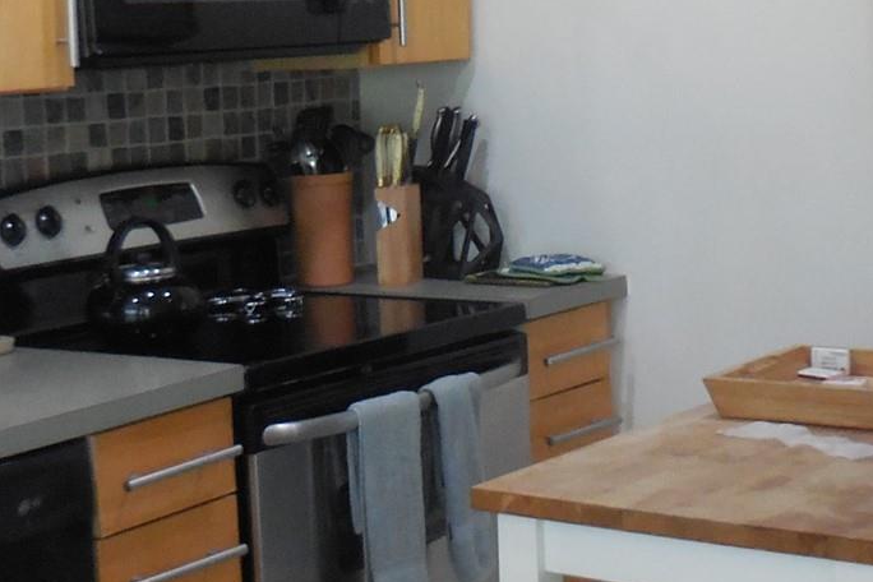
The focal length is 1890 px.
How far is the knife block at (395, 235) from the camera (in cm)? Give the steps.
Endpoints: (399, 183), (399, 288)
Physical span: about 20.8 cm
Span in the image = 288 - 183 = 105 px
Distance from the camera = focal length * physical span / span in the image = 1890 * 20.8 / 105 = 374.4 cm
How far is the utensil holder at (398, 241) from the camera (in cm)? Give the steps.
Endpoints: (396, 184), (399, 287)
Physical span: about 20.5 cm
Span in the image = sqrt((399 - 396)^2 + (287 - 184)^2) = 103 px
Distance from the camera = focal length * physical span / span in the image = 1890 * 20.5 / 103 = 376.2 cm
